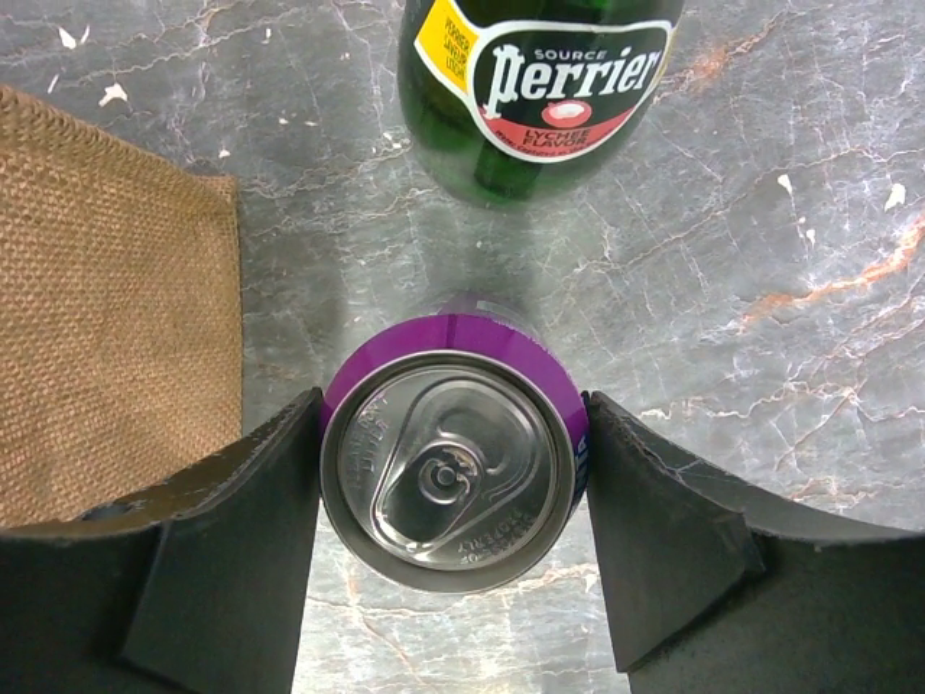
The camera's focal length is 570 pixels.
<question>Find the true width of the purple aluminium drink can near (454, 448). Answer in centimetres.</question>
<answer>Looks like 6.1 cm.</answer>
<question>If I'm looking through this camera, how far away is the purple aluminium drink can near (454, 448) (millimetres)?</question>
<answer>118 mm or so.</answer>
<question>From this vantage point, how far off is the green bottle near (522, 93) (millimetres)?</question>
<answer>The camera is 105 mm from the green bottle near (522, 93).</answer>
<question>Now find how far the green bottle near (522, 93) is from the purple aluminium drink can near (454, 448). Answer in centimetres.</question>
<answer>That's roughly 7.1 cm.</answer>
